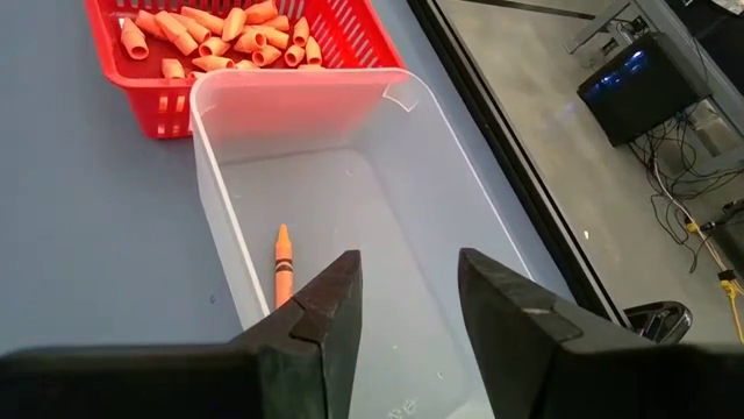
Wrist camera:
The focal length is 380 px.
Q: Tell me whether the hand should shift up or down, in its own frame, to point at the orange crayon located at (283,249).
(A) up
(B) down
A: B
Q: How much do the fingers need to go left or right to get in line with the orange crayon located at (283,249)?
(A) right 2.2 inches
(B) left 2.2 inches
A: B
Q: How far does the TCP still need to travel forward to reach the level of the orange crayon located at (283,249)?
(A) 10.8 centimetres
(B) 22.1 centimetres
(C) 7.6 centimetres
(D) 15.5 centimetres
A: C
